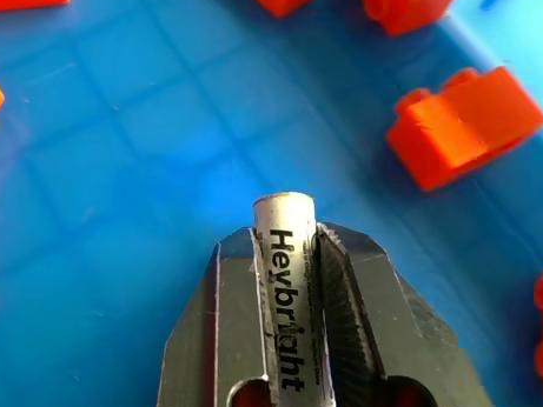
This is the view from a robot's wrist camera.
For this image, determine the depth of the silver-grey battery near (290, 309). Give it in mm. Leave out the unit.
90
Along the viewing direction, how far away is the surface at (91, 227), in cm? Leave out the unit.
11.2
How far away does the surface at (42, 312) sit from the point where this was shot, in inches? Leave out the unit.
4.1
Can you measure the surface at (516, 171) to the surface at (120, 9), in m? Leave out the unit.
0.120
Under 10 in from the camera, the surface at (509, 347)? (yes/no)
yes
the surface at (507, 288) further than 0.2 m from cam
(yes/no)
no
